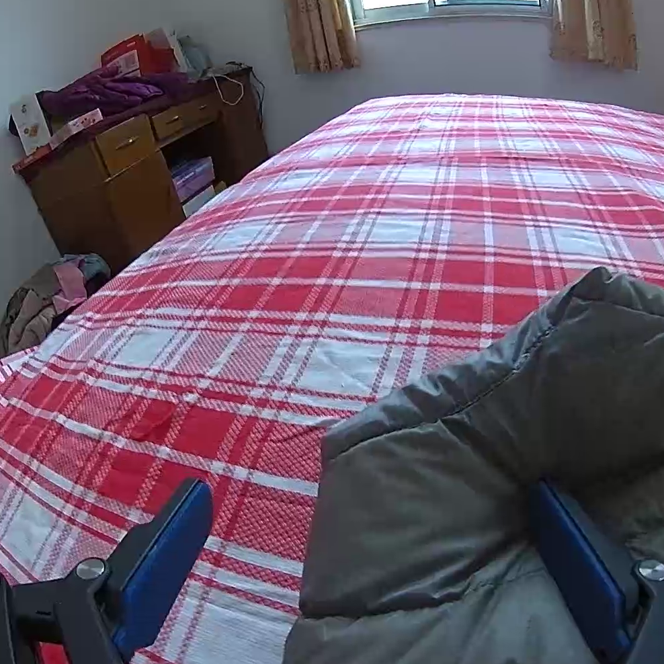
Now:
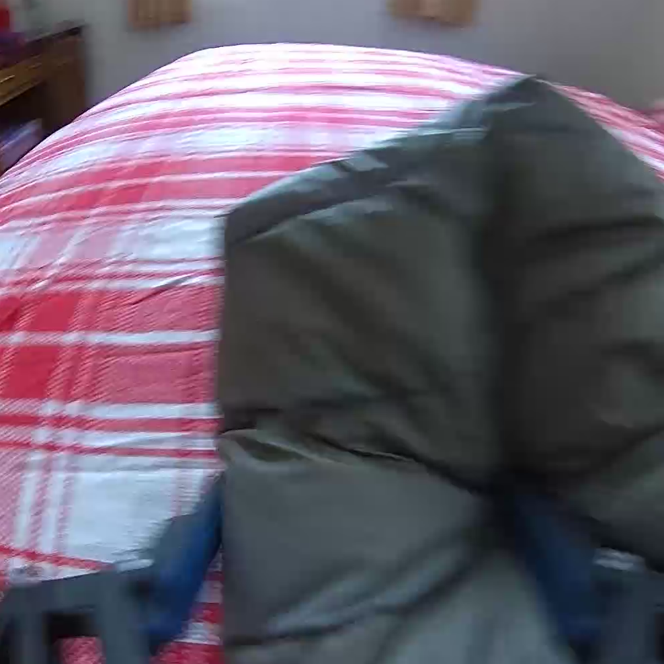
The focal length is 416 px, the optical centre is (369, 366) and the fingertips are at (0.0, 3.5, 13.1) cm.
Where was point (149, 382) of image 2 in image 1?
[285, 535]
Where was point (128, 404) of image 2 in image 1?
[262, 552]
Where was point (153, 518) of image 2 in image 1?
[267, 663]
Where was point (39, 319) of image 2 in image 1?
[188, 437]
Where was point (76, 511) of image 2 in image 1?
[201, 636]
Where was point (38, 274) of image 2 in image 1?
[191, 383]
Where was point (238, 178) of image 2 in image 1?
[404, 289]
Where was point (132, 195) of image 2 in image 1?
[292, 300]
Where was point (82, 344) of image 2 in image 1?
[228, 477]
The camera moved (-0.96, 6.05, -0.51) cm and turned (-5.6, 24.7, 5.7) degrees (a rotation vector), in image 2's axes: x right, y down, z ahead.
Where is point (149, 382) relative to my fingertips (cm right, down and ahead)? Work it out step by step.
In image 1: (285, 535)
Lens distortion: too large to triangulate
Depth ≈ 15.6 cm
Right of the camera ≈ -9.2 cm
Down from the camera ≈ 0.7 cm
Offset = (right, down, depth) − fingertips = (-9.2, 0.7, 15.6) − (0.0, 3.5, 13.1) = (-9.2, -2.8, 2.5) cm
Is that point where the fingertips would close? no
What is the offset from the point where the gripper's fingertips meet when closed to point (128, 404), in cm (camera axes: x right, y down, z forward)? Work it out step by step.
In image 1: (262, 552)
Lens distortion: too large to triangulate
Depth ≈ 14.8 cm
Right of the camera ≈ -9.8 cm
Down from the camera ≈ 1.5 cm
Offset = (right, down, depth) − fingertips = (-9.8, 1.5, 14.8) − (0.0, 3.5, 13.1) = (-9.8, -2.0, 1.7) cm
Is that point where the fingertips would close? no
